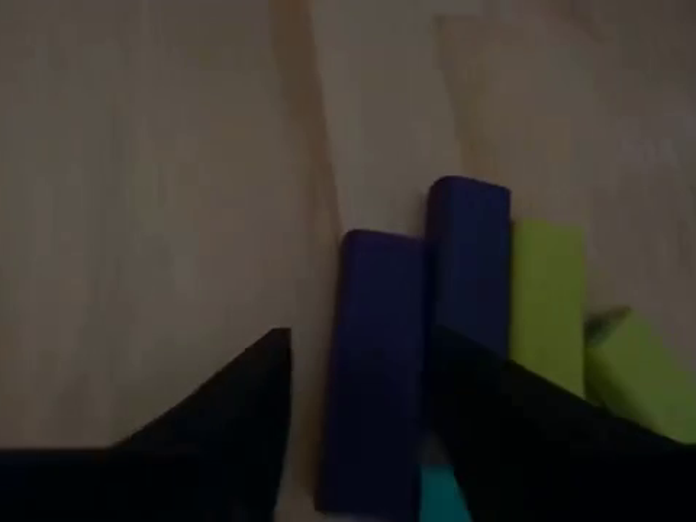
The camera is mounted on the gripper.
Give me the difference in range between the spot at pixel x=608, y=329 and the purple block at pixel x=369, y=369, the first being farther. 2.6 cm.
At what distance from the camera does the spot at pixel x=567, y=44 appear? 19.7 cm.
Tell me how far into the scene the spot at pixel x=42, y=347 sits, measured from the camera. 12.2 cm.
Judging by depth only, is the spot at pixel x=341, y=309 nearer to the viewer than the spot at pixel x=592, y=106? Yes.
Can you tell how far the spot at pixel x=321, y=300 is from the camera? 14.5 cm.
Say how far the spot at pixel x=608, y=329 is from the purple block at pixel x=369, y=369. 8.2 cm.
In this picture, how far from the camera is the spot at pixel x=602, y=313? 16.8 cm.
